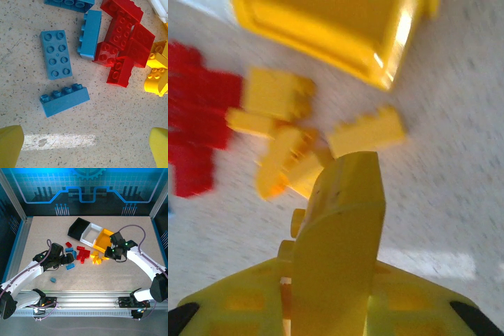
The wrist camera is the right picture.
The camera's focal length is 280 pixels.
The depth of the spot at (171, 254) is 0.30 m.
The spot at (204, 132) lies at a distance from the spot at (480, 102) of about 0.21 m.
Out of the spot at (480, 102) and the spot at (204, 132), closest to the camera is the spot at (480, 102).
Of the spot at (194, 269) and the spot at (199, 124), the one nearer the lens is the spot at (199, 124).
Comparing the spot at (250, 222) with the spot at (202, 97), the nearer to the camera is the spot at (202, 97).
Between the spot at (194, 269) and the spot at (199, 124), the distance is 0.17 m.
